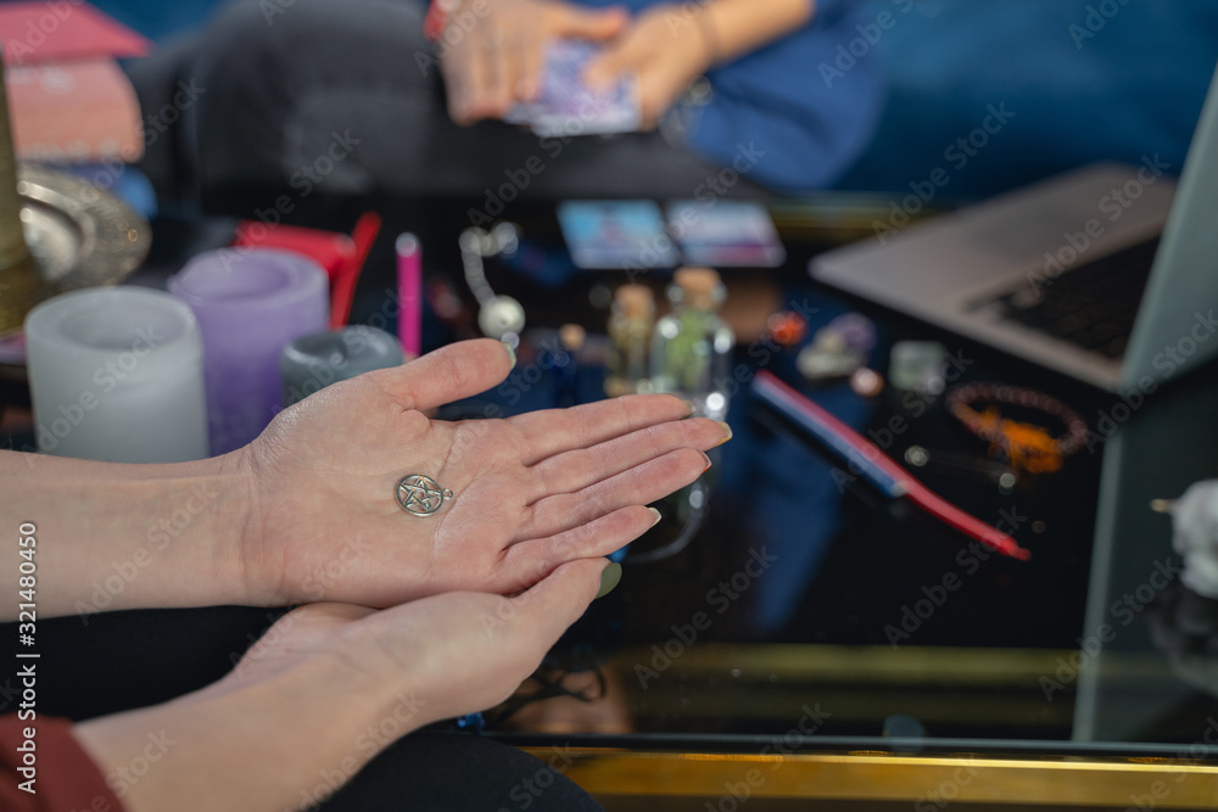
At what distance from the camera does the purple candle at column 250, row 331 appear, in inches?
26.2 inches

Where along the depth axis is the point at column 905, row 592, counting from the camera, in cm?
65.1 centimeters

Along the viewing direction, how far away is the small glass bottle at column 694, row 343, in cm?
73.4 centimeters

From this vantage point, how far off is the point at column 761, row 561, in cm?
66.4 centimeters

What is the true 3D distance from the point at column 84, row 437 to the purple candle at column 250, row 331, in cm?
8.5 centimeters

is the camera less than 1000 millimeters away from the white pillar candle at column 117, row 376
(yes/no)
yes

